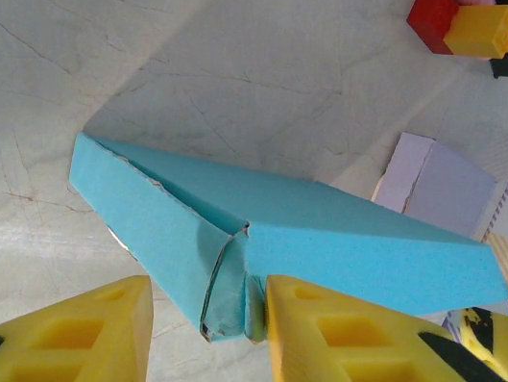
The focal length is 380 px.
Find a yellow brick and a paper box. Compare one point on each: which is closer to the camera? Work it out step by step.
Yellow brick: at (482, 31), depth ≈ 30.5 cm
Paper box: at (208, 227), depth ≈ 10.4 cm
Comparison: 10.4 < 30.5
Closer: paper box
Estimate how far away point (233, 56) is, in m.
0.235
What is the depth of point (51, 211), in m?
0.200
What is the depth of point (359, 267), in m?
0.125
